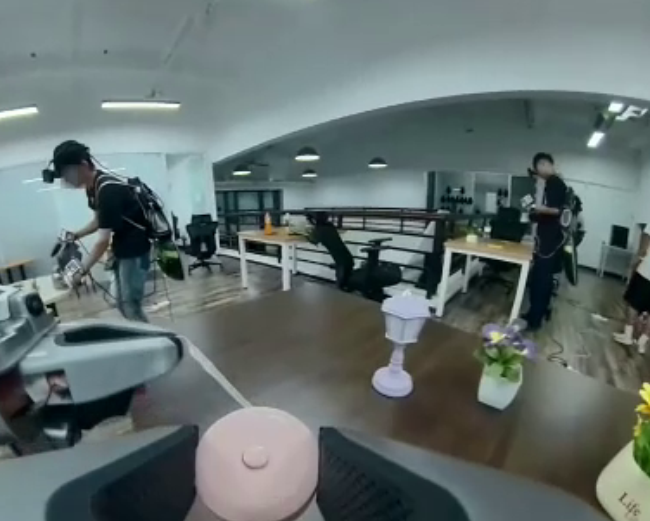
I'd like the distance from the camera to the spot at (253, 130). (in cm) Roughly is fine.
423

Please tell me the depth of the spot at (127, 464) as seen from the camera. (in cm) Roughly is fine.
4

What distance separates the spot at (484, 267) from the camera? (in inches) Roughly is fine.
149

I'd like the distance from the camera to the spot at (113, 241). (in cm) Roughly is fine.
126

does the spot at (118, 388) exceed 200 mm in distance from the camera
No

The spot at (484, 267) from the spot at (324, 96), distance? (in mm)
3220

